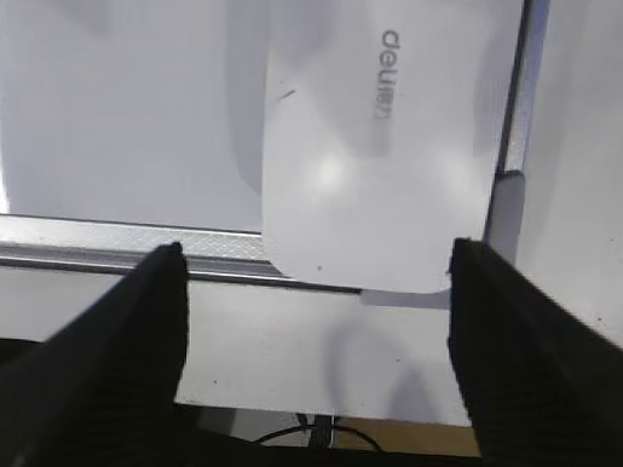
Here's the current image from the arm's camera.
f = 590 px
Prompt: In gripper coordinates, how is the eraser located at (379, 115) offset from the fingertips? Use m. Format: JSON Count right and up and forward as positive.
Response: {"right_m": 0.018, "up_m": 0.018, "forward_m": 0.047}

Prompt: Would you say the blackboard located at (99, 67) is less than 0.07 meters from the gripper's fingertips? Format: JSON
Response: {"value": false}

